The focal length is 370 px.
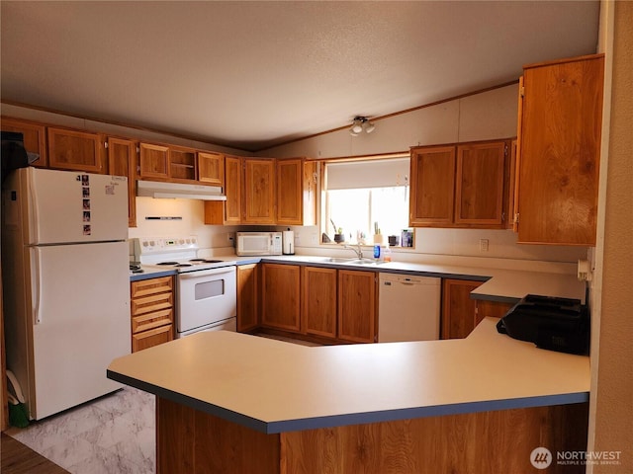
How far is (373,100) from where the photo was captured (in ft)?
11.4

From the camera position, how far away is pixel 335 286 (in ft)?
12.5

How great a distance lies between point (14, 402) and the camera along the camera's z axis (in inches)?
95.2

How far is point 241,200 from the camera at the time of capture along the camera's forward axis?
4.41 m

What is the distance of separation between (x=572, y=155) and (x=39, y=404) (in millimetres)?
3324

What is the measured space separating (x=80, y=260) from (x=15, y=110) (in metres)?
1.34

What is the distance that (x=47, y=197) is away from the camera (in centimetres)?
240

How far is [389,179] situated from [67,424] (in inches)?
139

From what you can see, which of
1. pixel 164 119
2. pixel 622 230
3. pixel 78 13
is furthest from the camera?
pixel 164 119

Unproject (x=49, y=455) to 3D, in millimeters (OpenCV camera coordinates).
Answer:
(-1534, 1261, 2125)

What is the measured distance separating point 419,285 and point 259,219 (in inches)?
83.0

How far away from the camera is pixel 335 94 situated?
10.7 ft

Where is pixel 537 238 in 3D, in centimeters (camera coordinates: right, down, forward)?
(94, 1, 157)

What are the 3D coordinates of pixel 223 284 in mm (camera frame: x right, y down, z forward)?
(-975, 501, 3854)

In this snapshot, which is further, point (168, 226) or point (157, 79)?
point (168, 226)

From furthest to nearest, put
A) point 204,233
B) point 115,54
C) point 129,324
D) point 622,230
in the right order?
point 204,233
point 129,324
point 115,54
point 622,230

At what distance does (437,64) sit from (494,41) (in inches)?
16.9

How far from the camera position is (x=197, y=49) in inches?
91.5

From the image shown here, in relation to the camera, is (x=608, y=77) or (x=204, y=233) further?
(x=204, y=233)

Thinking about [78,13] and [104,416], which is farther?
[104,416]

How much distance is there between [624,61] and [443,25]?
1472 millimetres

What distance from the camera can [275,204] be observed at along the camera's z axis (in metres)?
4.50

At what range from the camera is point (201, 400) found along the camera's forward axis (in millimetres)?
1025
